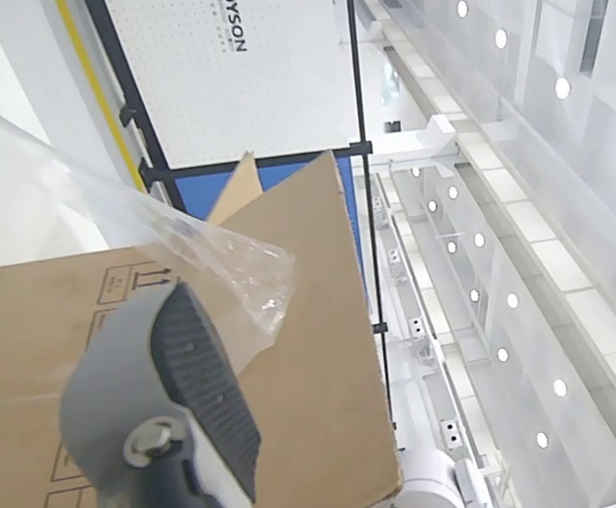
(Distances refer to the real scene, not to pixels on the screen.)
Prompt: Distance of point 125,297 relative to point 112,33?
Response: Roughly 227 cm.

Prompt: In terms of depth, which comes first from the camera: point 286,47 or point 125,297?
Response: Point 125,297.

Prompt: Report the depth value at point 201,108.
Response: Roughly 247 cm.

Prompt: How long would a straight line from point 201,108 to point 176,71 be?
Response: Roughly 18 cm.

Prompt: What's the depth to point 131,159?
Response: Roughly 251 cm.

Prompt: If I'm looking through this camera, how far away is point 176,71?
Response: Roughly 237 cm.

